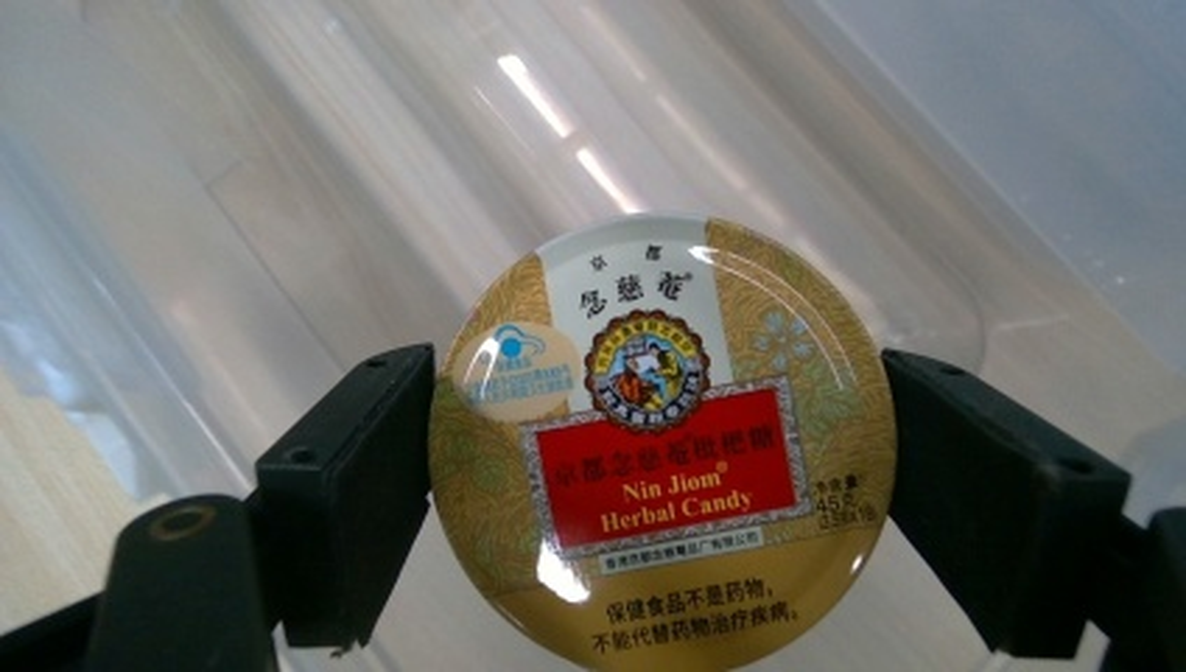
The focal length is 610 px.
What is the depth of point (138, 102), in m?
0.207
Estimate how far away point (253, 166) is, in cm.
20.4
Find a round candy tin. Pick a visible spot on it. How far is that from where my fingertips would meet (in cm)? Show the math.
Where the fingertips would meet: pixel (640, 371), depth ≈ 11.2 cm
Round candy tin: pixel (661, 452), depth ≈ 7.8 cm
Forward = object depth − fingertip depth = 7.8 − 11.2 = -3.4 cm
Right of the fingertips ≈ 0.0 cm
Down from the fingertips ≈ 0.8 cm
Straight-line distance = √(forward² + right² + down²) = √((-3.4)² + 0.0² + 0.8²) = 3.5 cm
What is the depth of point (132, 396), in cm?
19.2
